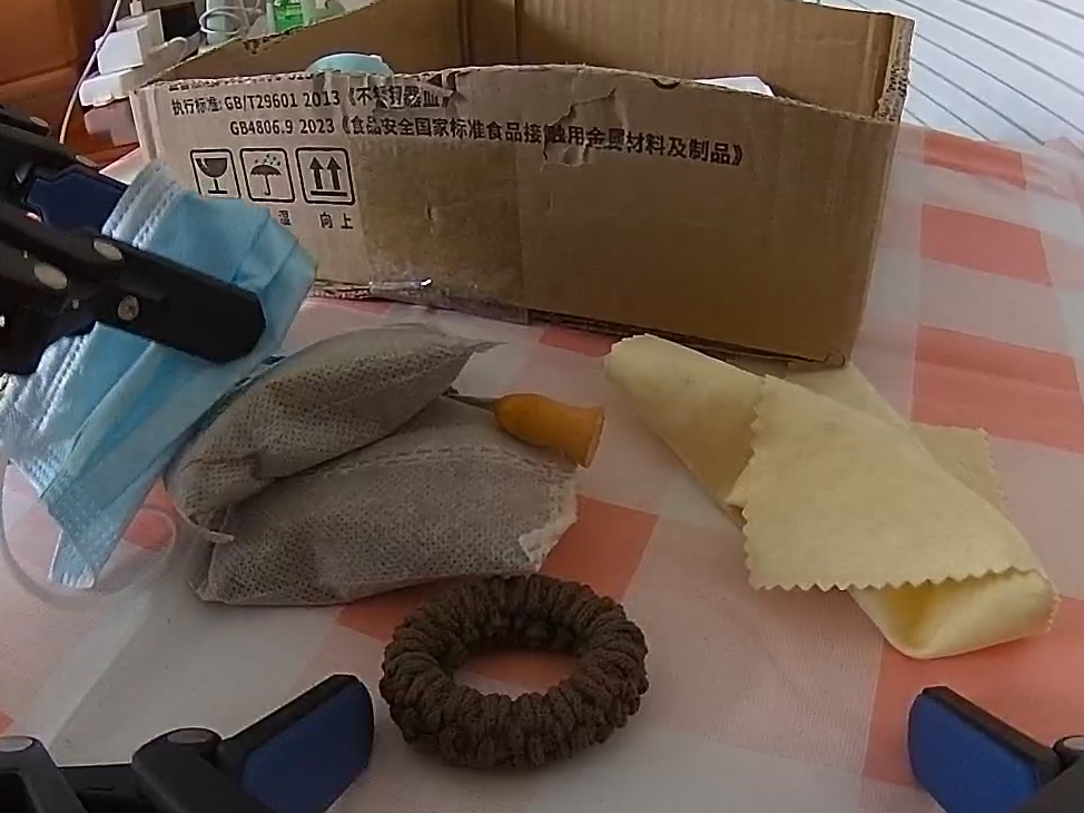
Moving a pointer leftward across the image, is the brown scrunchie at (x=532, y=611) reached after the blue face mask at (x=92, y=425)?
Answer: no
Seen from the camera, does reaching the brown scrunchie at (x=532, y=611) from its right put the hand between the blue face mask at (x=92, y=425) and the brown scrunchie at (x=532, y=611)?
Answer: no
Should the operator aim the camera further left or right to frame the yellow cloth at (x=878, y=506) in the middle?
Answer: right
